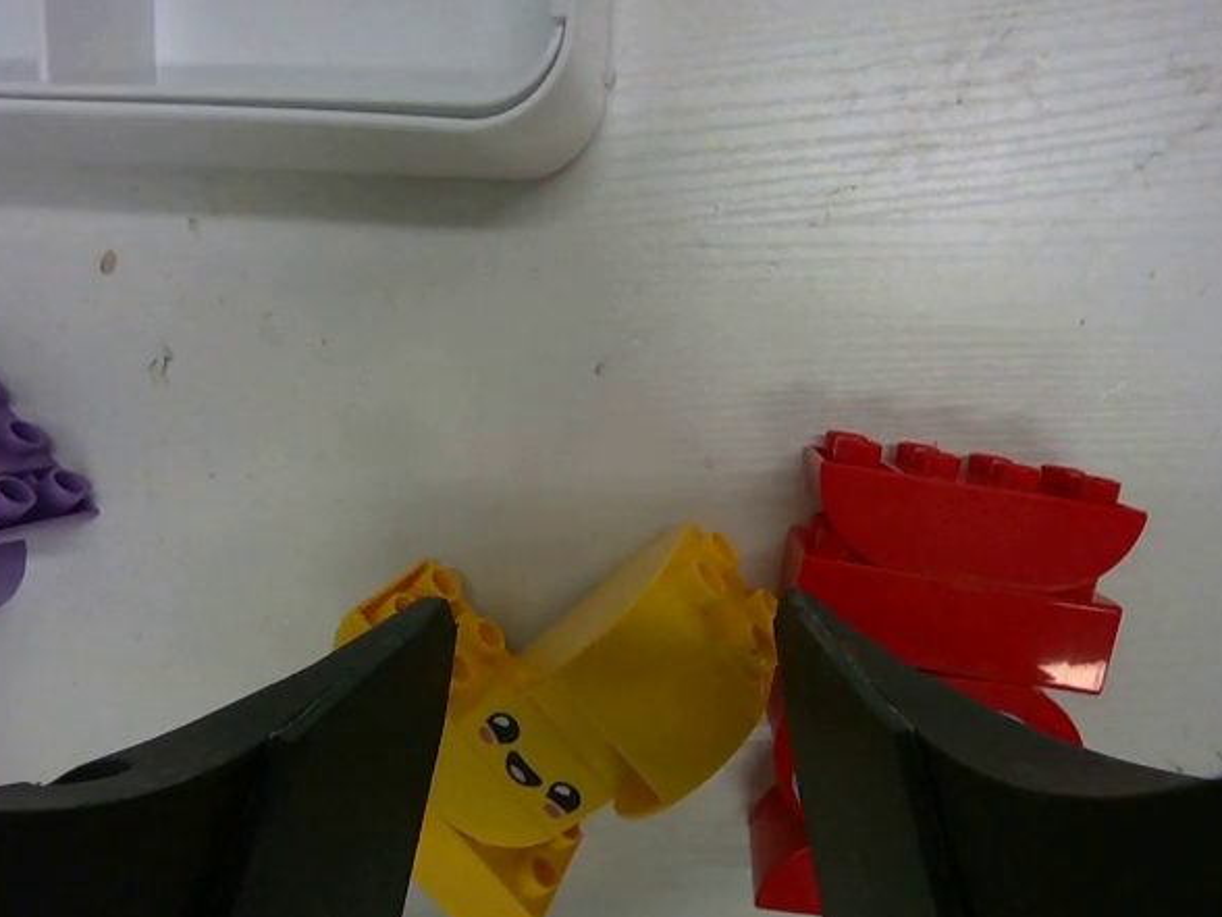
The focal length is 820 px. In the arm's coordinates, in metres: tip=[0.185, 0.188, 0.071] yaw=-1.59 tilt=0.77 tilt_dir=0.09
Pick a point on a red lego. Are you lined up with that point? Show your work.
Red lego: pixel (992, 520)
Going straight down, the gripper lands at: (617, 603)
Gap right in the image ≈ 0.072 m
Gap up in the image ≈ 0.013 m
Image right, in the arm's axes = (cos(yaw), sin(yaw)) = (cos(-1.59), sin(-1.59)) = (-0.019, -1.000)
Image up, in the arm's axes = (-sin(yaw), cos(yaw)) = (1.000, -0.019)
Move = gap right × image right + gap up × image up = 0.072 × (-0.019, -1.000) + 0.013 × (1.000, -0.019) = (0.012, -0.072) m
Goal = tip + move = (0.185, 0.188) + (0.012, -0.072) = (0.197, 0.116) m
Distance to move = √(0.012² + (-0.072)²) = 0.073 m
Lined up (within 0.02 m)? 0.073 ≥ 0.02, so no
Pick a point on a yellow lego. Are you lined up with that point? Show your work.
Yellow lego: pixel (630, 701)
Going straight down, the gripper lands at: (617, 603)
Gap right in the image ≈ 0.002 m
Gap up in the image ≈ -0.019 m
Image right, in the arm's axes = (cos(yaw), sin(yaw)) = (cos(-1.59), sin(-1.59)) = (-0.019, -1.000)
Image up, in the arm's axes = (-sin(yaw), cos(yaw)) = (1.000, -0.019)
Move = gap right × image right + gap up × image up = 0.002 × (-0.019, -1.000) + (-0.019) × (1.000, -0.019) = (-0.019, -0.002) m
Goal = tip + move = (0.185, 0.188) + (-0.019, -0.002) = (0.166, 0.186) m
Distance to move = √((-0.019)² + (-0.002)²) = 0.019 m
Lined up (within 0.02 m)? 0.019 < 0.02, so yes
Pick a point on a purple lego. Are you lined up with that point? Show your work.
Purple lego: pixel (25, 493)
Going straight down, the gripper lands at: (617, 603)
Gap right in the image ≈ -0.143 m
Gap up in the image ≈ 0.019 m
Image right, in the arm's axes = (cos(yaw), sin(yaw)) = (cos(-1.59), sin(-1.59)) = (-0.019, -1.000)
Image up, in the arm's axes = (-sin(yaw), cos(yaw)) = (1.000, -0.019)
Move = gap right × image right + gap up × image up = -0.143 × (-0.019, -1.000) + 0.019 × (1.000, -0.019) = (0.022, 0.143) m
Goal = tip + move = (0.185, 0.188) + (0.022, 0.143) = (0.207, 0.331) m
Distance to move = √(0.022² + 0.143²) = 0.145 m
Lined up (within 0.02 m)? 0.145 ≥ 0.02, so no
